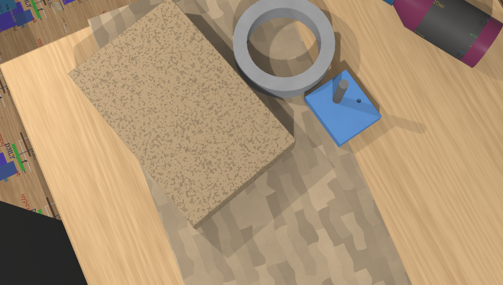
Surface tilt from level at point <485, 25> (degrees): 7
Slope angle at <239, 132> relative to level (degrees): 0
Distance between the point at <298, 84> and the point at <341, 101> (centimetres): 5
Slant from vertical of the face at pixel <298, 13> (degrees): 1
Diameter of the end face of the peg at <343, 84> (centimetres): 1
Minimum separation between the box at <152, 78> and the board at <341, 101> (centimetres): 4
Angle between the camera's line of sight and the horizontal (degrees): 77
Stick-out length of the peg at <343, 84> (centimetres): 5
